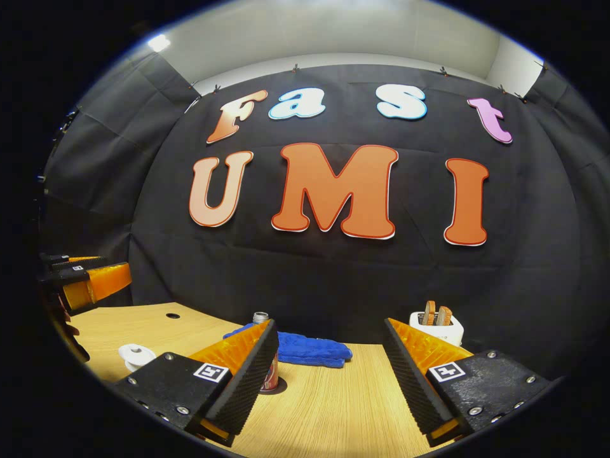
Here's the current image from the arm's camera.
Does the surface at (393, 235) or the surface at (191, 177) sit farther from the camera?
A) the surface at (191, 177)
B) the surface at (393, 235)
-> A
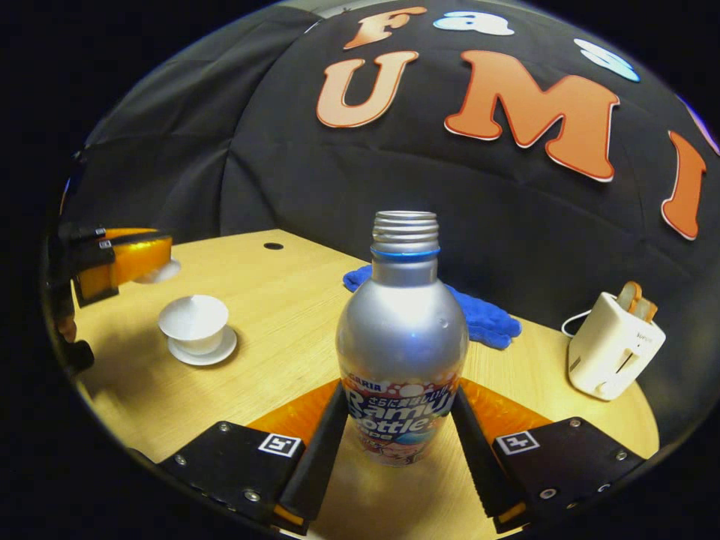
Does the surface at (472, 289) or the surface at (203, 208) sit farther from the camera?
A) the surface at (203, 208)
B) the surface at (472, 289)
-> A
